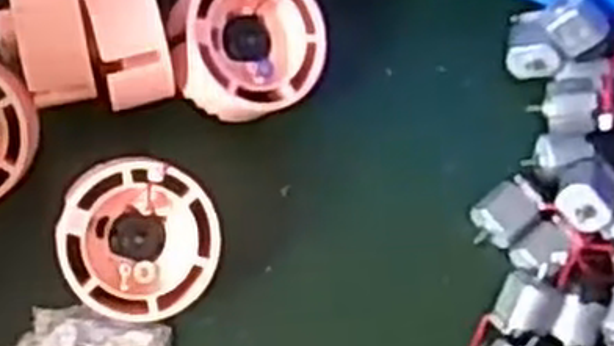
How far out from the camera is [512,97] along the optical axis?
1.413 ft

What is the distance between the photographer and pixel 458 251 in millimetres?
415

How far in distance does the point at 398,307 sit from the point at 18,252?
5.83 inches

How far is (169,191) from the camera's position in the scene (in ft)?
1.237

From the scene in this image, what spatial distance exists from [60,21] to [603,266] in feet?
0.687

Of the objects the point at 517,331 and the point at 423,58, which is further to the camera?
the point at 423,58

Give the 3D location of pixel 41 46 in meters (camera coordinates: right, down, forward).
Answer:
(-0.092, -0.044, 0.379)

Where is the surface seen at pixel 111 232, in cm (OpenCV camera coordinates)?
(-6.7, 2.0, 37.7)

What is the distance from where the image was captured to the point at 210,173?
42.1 cm

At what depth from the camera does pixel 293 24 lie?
41.5 cm

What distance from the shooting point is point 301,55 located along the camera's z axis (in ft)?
1.353

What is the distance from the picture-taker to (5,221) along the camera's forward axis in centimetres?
41.9

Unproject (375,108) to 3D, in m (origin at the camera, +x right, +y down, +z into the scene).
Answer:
(0.026, -0.025, 0.434)

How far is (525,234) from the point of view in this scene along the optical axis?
404mm

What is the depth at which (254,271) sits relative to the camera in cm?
40.3

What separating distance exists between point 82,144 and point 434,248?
0.139m

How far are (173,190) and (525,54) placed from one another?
143 mm

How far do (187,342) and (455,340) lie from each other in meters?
0.096

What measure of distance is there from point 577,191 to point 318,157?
9.5cm

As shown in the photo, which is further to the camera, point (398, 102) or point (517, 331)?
point (398, 102)
